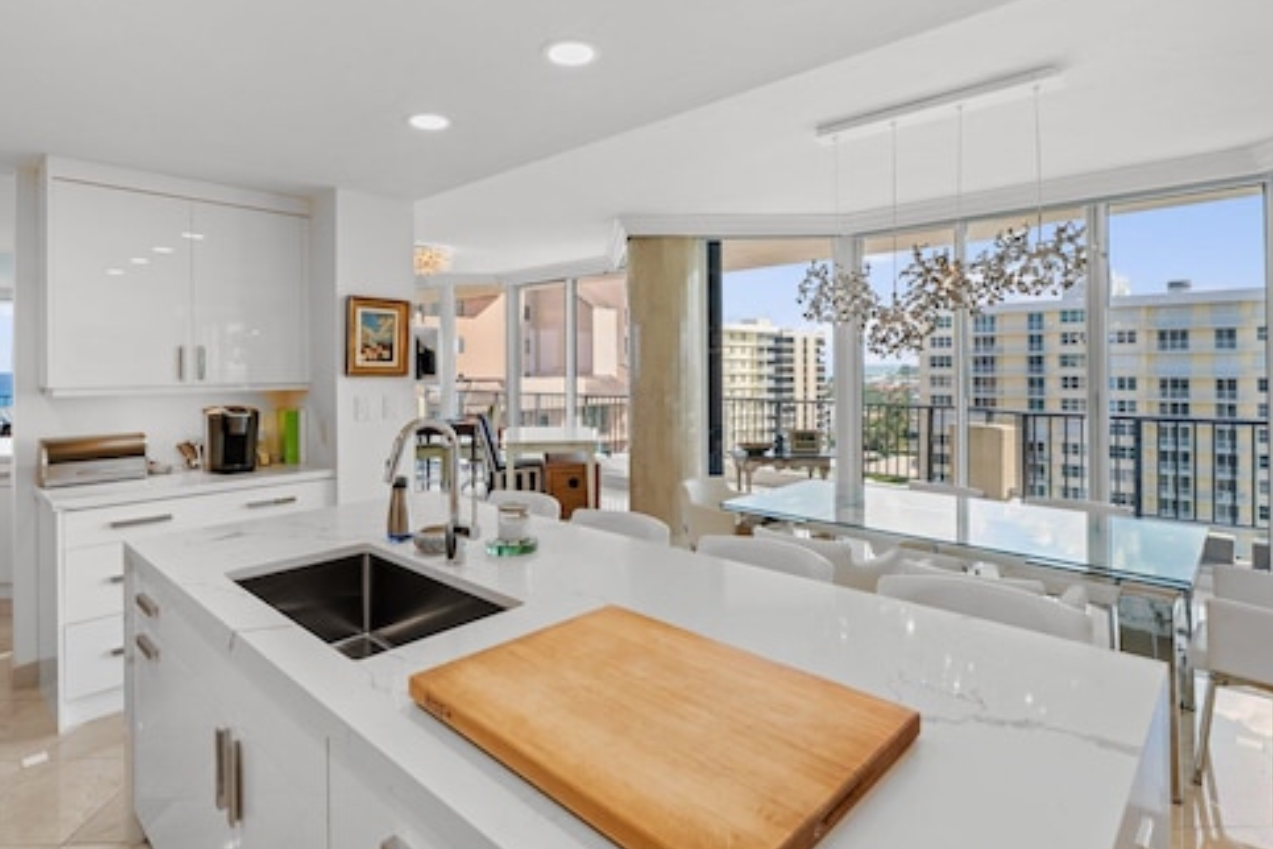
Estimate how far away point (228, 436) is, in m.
3.250
